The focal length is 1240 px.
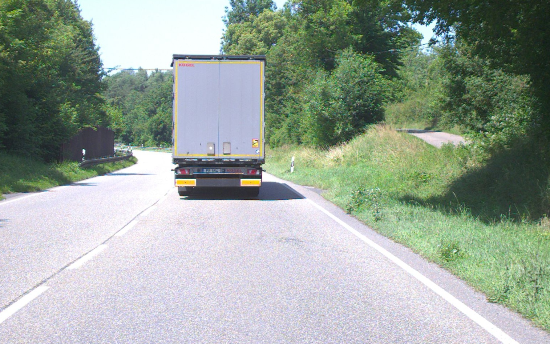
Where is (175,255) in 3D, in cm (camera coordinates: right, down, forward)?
(-139, 116, 1729)

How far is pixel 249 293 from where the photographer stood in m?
12.9

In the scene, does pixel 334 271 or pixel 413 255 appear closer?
pixel 334 271

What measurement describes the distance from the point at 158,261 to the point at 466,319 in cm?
630

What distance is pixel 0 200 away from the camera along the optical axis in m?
32.6

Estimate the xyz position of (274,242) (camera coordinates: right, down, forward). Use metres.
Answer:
(0.00, 1.10, 19.63)

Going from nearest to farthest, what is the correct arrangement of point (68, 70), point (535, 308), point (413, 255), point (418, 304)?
point (535, 308) < point (418, 304) < point (413, 255) < point (68, 70)

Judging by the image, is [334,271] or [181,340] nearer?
[181,340]

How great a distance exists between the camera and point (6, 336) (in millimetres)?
9913

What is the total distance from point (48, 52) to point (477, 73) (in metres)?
26.7

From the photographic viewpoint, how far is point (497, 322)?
11.0 meters

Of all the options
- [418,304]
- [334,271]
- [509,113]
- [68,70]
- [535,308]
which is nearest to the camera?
[535,308]

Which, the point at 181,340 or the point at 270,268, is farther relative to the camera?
the point at 270,268

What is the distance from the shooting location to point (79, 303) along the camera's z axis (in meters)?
12.0

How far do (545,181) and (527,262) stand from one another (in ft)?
39.3

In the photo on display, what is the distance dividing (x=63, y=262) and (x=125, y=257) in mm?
1075

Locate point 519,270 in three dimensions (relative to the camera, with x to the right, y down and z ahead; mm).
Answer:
(2654, 1055, 13564)

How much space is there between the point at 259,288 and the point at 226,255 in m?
4.09

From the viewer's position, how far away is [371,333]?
33.7 ft

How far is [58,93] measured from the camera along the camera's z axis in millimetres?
67788

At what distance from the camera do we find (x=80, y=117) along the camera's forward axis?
7183 centimetres

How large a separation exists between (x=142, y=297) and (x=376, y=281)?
9.72 feet

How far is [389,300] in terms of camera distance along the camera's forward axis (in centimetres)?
1245
